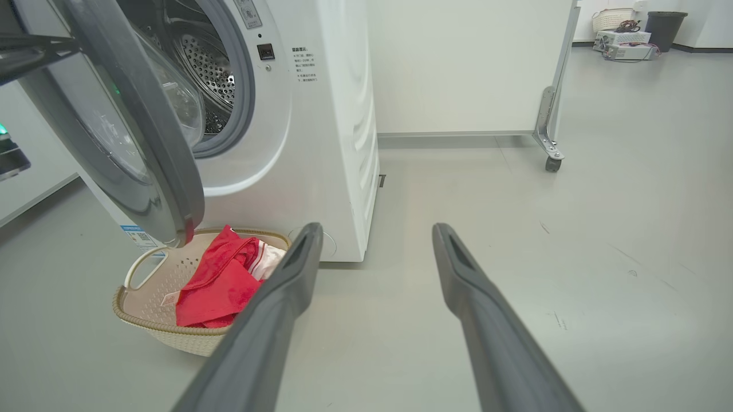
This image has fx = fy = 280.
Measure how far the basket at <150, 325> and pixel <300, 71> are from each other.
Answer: 43.6 centimetres
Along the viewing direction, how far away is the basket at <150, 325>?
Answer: 41.1 centimetres
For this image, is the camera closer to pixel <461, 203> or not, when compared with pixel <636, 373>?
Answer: No
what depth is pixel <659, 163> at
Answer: 90.2 centimetres
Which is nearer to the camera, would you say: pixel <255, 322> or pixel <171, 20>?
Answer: Pixel <255, 322>
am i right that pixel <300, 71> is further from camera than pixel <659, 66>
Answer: No
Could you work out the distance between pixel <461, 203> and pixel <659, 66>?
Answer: 243.9 centimetres
